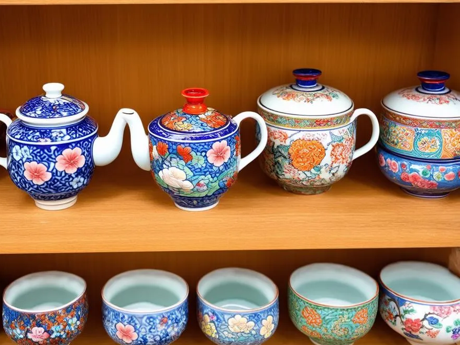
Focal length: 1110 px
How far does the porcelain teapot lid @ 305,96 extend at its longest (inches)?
About 3.5 inches.
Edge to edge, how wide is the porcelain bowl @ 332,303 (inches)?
About 3.4 inches.
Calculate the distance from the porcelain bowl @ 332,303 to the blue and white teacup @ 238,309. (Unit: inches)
About 3.9 inches.
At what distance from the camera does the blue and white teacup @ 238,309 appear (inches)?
About 46.4 inches.
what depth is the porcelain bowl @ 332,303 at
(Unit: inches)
About 46.3 inches.
